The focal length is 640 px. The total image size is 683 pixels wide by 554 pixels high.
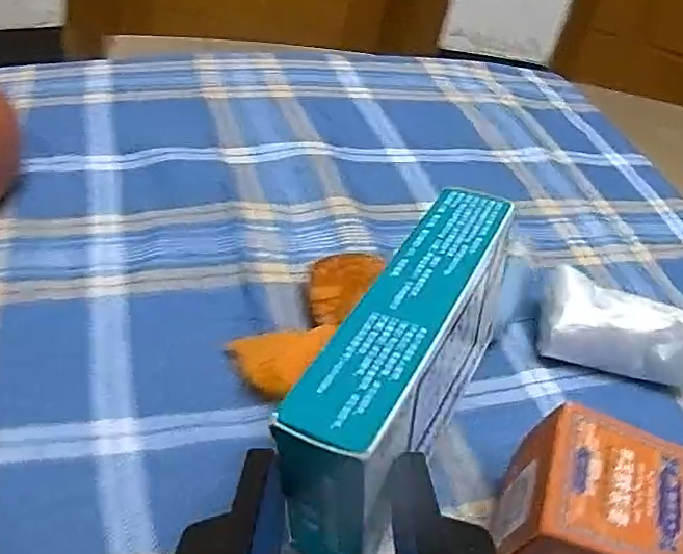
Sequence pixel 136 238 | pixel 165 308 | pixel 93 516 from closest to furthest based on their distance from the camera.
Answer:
pixel 93 516
pixel 165 308
pixel 136 238

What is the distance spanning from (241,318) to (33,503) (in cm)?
10.0

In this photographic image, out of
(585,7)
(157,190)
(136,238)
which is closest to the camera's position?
(136,238)

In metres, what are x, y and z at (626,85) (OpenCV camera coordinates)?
(1.034, -0.706, 2.097)

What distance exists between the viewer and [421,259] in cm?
14.1

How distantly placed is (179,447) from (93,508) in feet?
0.11

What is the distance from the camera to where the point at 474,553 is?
0.09 m

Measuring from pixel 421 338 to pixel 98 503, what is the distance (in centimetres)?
11.1

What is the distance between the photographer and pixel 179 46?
1689 millimetres

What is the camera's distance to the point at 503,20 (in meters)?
1.64

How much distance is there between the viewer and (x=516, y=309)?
0.26 meters

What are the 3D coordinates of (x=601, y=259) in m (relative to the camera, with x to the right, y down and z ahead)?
(0.129, -0.010, 0.299)

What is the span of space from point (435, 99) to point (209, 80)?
140 millimetres

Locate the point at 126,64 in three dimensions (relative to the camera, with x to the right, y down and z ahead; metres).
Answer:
(-0.133, -0.132, 0.365)

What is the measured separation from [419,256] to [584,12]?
6.021 ft

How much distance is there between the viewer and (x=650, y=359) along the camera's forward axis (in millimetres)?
229

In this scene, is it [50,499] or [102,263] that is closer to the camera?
[50,499]

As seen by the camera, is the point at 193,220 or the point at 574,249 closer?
the point at 193,220

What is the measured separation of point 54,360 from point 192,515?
75 millimetres

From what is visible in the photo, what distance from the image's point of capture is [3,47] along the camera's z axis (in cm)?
140.1

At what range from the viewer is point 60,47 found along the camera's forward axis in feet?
4.75

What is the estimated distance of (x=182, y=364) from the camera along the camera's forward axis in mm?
211
